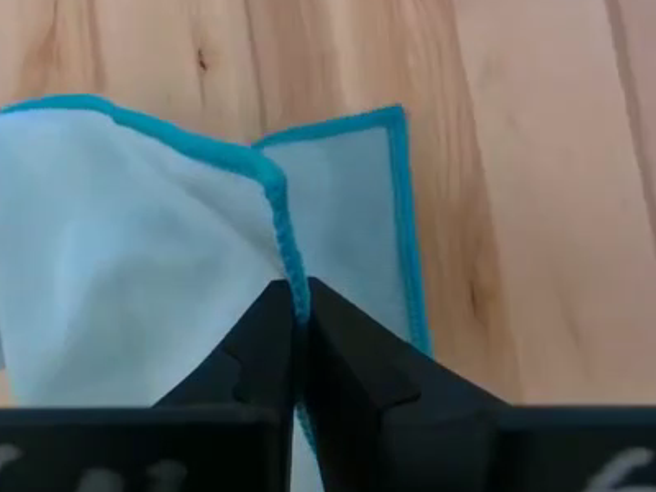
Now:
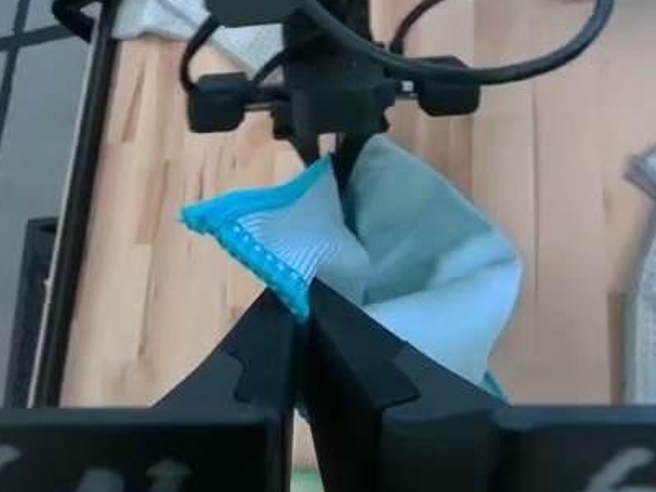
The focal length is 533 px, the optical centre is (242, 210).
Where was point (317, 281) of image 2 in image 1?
on the gripper
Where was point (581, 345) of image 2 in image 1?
out of view
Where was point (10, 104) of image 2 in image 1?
out of view
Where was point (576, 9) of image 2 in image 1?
out of view
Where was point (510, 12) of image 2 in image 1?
out of view
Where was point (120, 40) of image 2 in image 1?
out of view
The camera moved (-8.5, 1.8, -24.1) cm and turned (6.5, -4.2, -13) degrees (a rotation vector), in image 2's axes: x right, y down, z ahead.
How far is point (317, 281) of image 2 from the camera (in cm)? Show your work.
Match in image 1: it moves with the camera, so can't triangulate
Depth by eye ≈ 10.3 cm
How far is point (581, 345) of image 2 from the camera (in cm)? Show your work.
Match in image 1: out of view, so can't triangulate
Depth by eye ≈ 36.4 cm
